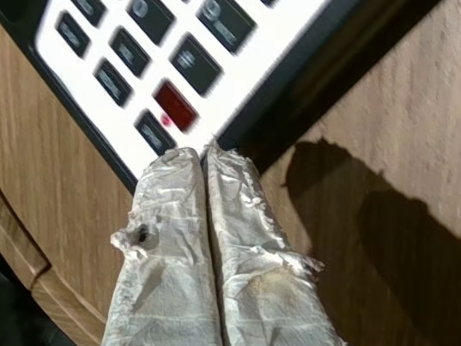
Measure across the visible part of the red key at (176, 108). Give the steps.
True size: about 1.4 cm
Opposite edges: (159, 88), (191, 126)
Size in pixels = sqrt((191 - 159)^2 + (126 - 88)^2) = 50 px
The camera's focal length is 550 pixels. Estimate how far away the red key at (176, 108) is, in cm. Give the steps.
Depth = focal length * true size / size in pixels = 550 * 1.4 / 50 = 15.4 cm
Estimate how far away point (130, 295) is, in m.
0.086
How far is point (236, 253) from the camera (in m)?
0.093
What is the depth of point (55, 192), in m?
0.249
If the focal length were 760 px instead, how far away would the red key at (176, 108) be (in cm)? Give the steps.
Depth = focal length * true size / size in pixels = 760 * 1.4 / 50 = 21.3 cm
